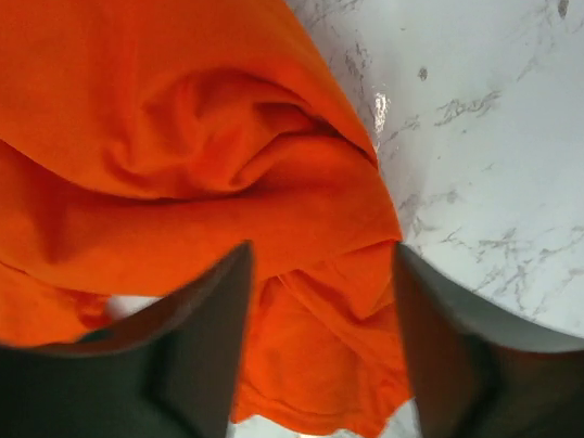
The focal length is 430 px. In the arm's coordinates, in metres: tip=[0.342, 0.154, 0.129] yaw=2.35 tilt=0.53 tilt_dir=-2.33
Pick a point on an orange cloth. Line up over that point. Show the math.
Orange cloth: pixel (168, 123)
Where the gripper would land: (324, 189)
Gap right in the image ~ -0.077 m
Gap up in the image ~ 0.034 m
Image right, in the arm's axes = (cos(yaw), sin(yaw)) = (cos(2.35), sin(2.35)) = (-0.703, 0.711)
Image up, in the arm's axes = (-sin(yaw), cos(yaw)) = (-0.711, -0.703)
Move = gap right * image right + gap up * image up = -0.077 * (-0.703, 0.711) + 0.034 * (-0.711, -0.703) = (0.030, -0.079) m
Goal = tip + move = (0.342, 0.154) + (0.030, -0.079) = (0.372, 0.075) m
Distance to move = sqrt(0.030**2 + (-0.079)**2) = 0.085 m
Lined up to begin with (within 0.02 m)? 0.085 >= 0.02, so no
